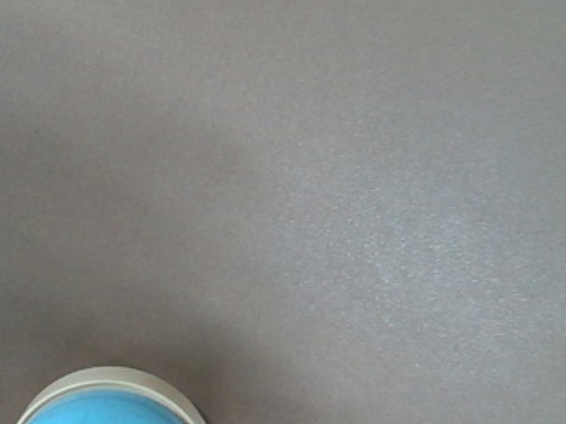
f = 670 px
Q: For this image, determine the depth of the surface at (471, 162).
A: 20.7 centimeters.
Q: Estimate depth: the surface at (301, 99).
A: 19.9 centimeters.
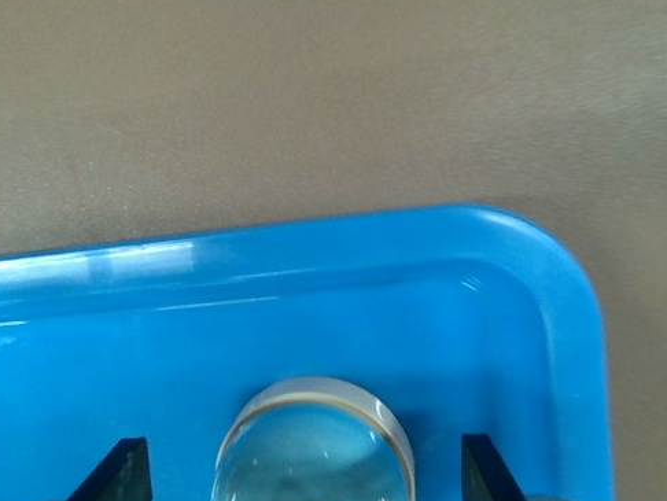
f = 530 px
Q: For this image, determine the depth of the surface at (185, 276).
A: 14.5 centimeters.
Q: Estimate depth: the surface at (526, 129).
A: 16.0 centimeters.
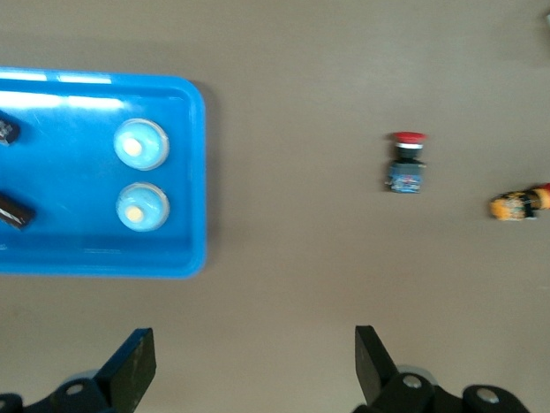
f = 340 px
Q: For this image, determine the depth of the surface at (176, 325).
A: 52.5 centimeters.
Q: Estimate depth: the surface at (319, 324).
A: 52.9 centimeters.
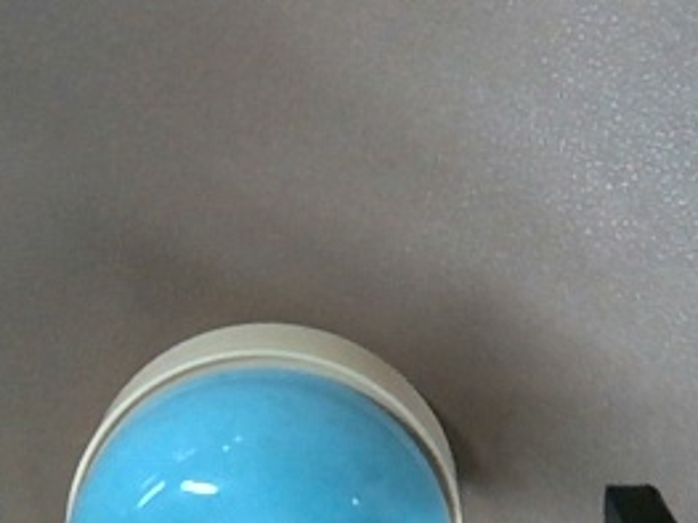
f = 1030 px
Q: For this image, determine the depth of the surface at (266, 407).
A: 15.1 centimeters.
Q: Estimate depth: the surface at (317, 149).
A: 16.6 centimeters.
